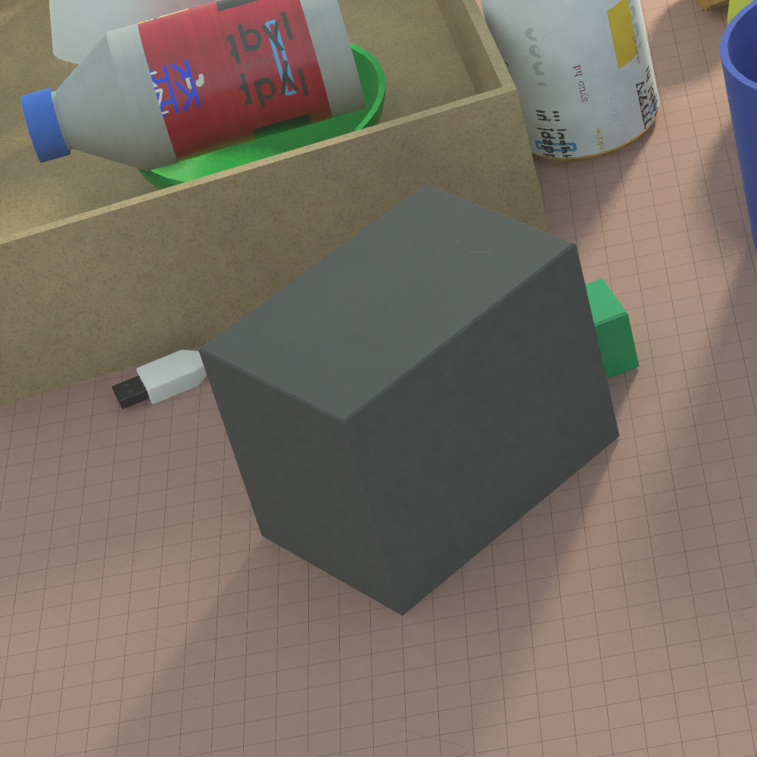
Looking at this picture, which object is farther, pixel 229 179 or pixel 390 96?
pixel 390 96

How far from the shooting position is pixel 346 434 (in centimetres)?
89.1

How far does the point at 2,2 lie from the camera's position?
1.381m

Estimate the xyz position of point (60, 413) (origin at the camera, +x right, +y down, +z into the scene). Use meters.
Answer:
(-0.131, 0.014, 1.086)

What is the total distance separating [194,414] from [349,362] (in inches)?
6.55

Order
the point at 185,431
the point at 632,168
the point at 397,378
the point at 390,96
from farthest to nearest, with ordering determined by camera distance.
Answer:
the point at 390,96 → the point at 632,168 → the point at 185,431 → the point at 397,378

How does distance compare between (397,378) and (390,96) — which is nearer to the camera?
(397,378)

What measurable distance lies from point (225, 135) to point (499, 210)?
4.93 inches

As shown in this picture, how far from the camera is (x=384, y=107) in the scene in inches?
47.67

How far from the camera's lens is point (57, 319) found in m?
1.081

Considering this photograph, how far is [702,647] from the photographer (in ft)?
2.935

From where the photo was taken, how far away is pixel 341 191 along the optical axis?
1071 millimetres

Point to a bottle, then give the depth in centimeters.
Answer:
[200, 83], 111.0 centimeters

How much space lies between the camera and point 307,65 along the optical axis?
3.649 ft

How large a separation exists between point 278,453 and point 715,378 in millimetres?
179

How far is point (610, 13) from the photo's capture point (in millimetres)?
1103

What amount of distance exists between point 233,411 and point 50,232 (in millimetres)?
152

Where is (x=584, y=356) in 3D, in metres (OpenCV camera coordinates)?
(0.075, -0.008, 0.961)
